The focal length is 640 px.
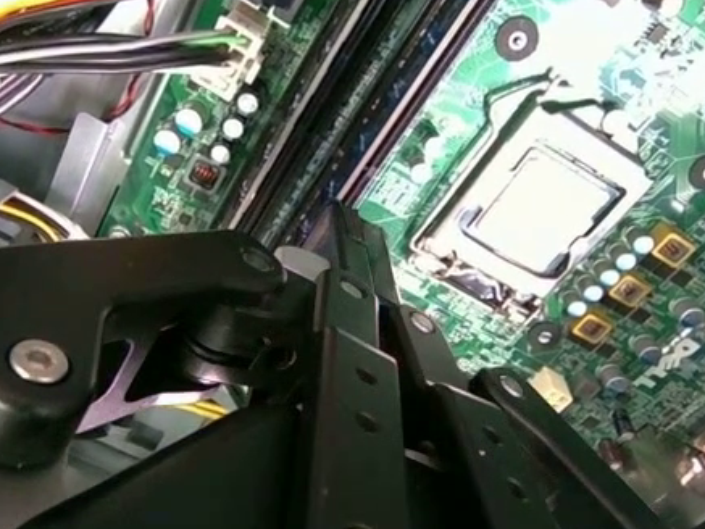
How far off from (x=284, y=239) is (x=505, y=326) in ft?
0.28

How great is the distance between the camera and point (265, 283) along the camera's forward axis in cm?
11.0

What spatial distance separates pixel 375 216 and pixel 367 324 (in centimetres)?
10.5

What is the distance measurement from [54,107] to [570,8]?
6.39 inches

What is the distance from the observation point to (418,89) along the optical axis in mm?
183

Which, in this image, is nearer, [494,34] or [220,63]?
[220,63]

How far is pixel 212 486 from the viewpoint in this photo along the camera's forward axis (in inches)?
2.71

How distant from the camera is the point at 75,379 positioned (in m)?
0.07

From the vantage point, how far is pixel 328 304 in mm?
111

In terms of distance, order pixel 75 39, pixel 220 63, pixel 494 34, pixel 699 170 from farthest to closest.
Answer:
pixel 699 170 > pixel 494 34 > pixel 220 63 > pixel 75 39

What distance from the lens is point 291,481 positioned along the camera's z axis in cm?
7.4

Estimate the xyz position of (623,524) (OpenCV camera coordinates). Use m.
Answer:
(0.040, 0.038, 0.096)

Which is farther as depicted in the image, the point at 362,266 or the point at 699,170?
the point at 699,170

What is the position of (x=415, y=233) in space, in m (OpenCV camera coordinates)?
(0.020, -0.010, 0.213)

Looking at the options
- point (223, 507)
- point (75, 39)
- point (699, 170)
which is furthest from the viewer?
point (699, 170)

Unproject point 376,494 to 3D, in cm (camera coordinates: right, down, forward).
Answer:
(0.3, 2.6, 7.1)

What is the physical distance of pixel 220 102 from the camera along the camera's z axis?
19.1cm

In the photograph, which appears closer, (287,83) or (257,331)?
(257,331)

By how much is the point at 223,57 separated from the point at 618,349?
17.5 centimetres

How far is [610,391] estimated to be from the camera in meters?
0.25

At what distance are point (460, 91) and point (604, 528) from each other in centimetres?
13.1

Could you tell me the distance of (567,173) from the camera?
20.0 cm

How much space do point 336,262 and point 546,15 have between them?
0.10m
